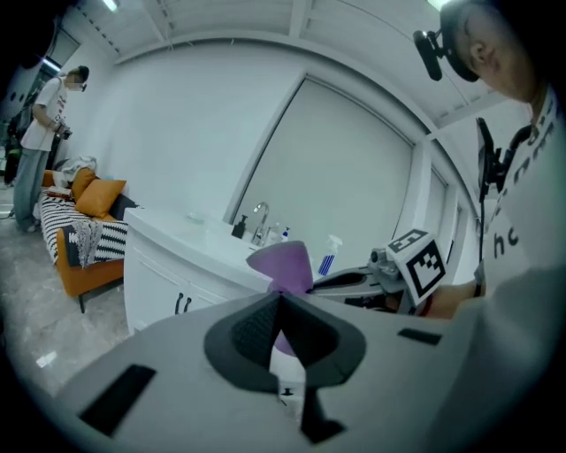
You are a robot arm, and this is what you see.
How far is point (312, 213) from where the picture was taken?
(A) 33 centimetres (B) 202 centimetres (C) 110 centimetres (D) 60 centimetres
C
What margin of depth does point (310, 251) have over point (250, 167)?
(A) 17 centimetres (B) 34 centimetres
A
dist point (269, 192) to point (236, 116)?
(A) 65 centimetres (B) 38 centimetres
A
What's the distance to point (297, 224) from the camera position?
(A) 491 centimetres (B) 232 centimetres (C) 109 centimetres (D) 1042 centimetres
C
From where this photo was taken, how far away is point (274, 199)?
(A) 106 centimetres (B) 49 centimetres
A
